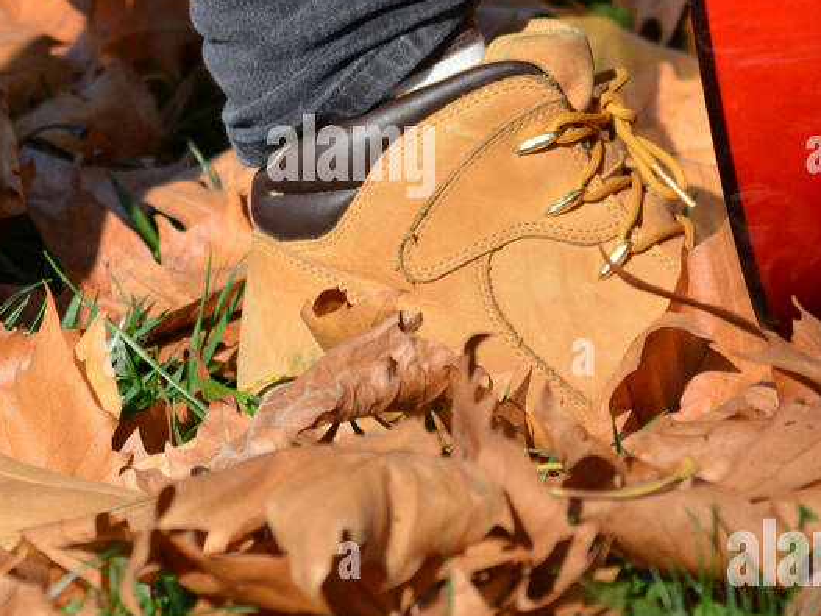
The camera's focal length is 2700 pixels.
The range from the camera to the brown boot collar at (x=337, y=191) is 106.1 cm.
